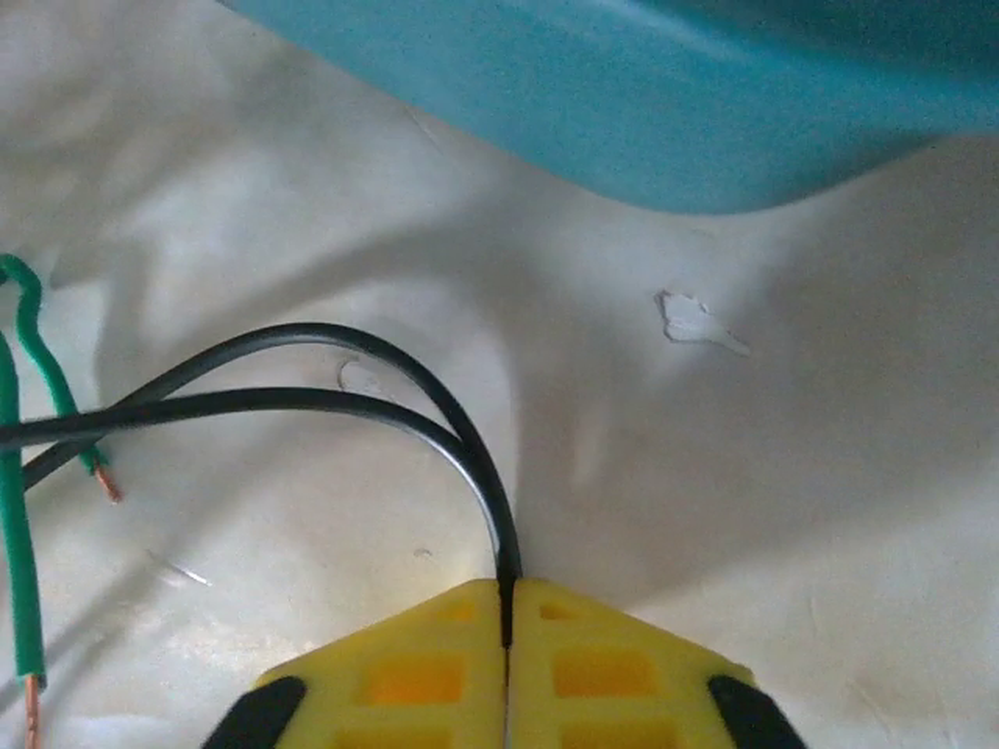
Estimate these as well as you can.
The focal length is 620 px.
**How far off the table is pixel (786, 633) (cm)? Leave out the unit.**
0.0

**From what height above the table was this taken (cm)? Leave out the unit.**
9.6

